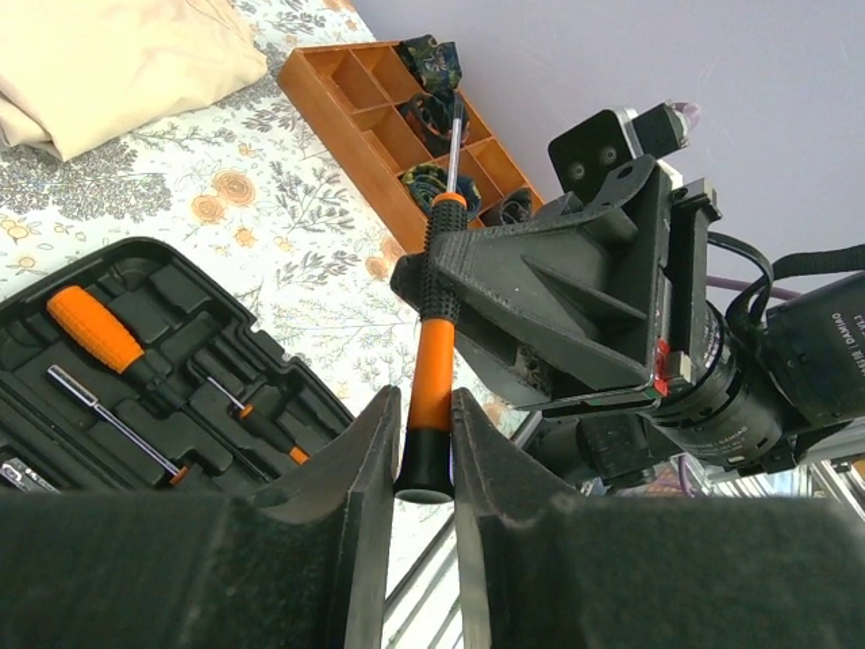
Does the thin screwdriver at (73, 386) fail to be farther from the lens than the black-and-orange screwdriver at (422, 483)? No.
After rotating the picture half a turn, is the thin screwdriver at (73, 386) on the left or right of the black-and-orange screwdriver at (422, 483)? Right.
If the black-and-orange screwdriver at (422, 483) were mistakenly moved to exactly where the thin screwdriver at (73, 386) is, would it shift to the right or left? Left.
